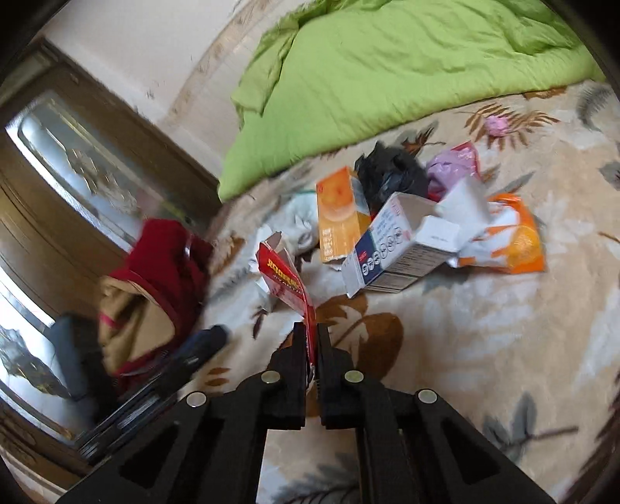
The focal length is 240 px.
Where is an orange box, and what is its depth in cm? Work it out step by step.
Position in the image: (340, 211)
Edges: (318, 216), (369, 213)
Size in pixels = sqrt((369 - 318)^2 + (216 - 213)^2) = 51 px
Physical size ≈ 5.2 cm
Depth = focal length * physical size / size in pixels = 240 * 5.2 / 51 = 24.5 cm
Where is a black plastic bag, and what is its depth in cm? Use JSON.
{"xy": [387, 175], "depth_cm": 17.1}
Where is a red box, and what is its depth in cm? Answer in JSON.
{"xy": [285, 277], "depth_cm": 12.9}
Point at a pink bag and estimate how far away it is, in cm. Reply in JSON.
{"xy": [453, 167], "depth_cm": 16.8}
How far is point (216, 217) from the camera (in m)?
0.741
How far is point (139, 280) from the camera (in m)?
0.306
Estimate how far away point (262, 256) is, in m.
0.126
